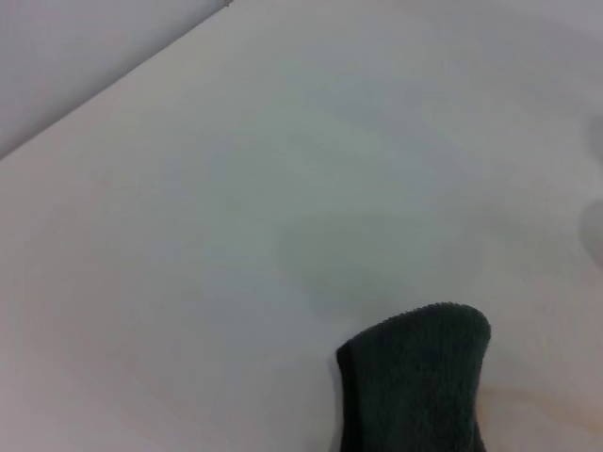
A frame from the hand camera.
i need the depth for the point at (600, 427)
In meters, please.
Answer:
~0.24 meters
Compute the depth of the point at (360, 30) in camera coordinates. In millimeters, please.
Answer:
~419 millimeters
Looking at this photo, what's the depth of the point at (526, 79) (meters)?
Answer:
~0.40 meters
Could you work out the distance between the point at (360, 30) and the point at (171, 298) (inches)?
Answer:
~10 inches
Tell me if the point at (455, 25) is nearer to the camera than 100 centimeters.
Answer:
yes
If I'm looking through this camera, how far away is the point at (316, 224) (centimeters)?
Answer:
~30 centimeters
